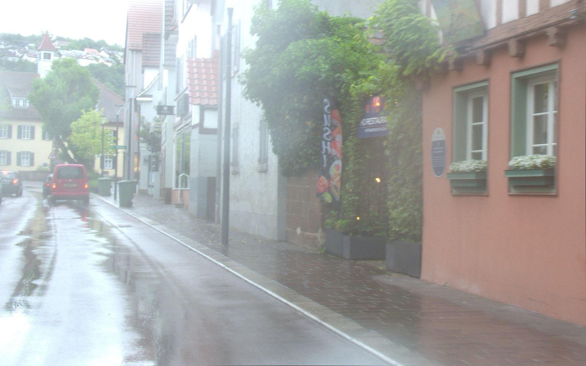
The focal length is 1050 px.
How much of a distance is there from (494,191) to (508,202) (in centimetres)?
29

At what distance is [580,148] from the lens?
10.0 m

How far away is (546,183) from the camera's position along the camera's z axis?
10543 millimetres

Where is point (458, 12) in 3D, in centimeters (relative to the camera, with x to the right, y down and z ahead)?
(192, -190, 1202)

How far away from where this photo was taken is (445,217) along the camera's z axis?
13.4m

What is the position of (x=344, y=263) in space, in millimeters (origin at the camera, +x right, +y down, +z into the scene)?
(842, 1329, 16618)

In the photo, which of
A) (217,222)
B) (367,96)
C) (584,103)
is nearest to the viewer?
(584,103)

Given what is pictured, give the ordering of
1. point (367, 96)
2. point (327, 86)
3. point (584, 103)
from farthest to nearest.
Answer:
point (327, 86)
point (367, 96)
point (584, 103)

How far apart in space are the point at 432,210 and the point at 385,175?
4728 mm

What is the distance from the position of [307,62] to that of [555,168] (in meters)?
8.04

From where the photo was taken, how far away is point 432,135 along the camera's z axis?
13.8 m

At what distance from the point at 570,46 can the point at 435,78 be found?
3.62 meters

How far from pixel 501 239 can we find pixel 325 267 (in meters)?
4.55

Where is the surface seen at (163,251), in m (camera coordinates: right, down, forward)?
(-2.36, 1.33, 19.37)

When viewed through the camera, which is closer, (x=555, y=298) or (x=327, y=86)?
(x=555, y=298)

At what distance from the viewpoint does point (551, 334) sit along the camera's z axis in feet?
31.1

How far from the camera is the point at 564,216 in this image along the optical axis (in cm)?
1030

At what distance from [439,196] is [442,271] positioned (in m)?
0.97

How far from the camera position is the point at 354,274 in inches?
588

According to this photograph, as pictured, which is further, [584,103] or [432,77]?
[432,77]

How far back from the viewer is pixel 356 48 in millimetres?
17814

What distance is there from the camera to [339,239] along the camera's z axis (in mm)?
17592

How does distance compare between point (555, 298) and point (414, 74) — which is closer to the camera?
point (555, 298)
